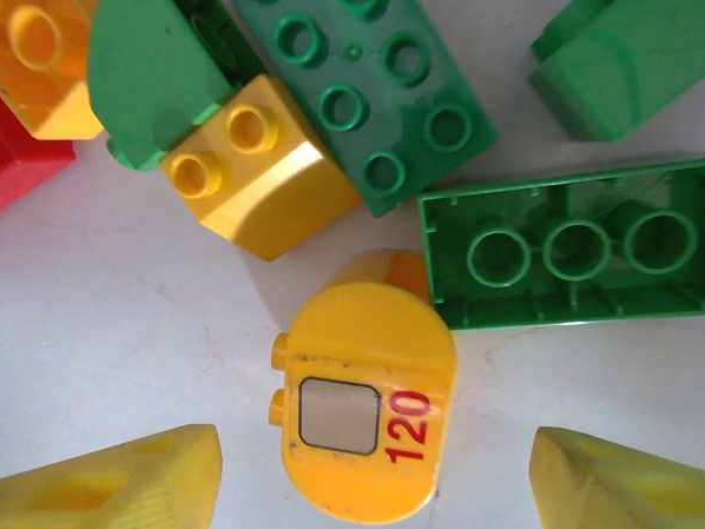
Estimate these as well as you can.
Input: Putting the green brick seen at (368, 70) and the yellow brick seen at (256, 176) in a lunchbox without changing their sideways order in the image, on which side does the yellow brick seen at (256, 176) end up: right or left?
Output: Left.
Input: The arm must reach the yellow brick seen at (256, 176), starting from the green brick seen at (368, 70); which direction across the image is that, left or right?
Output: Left.
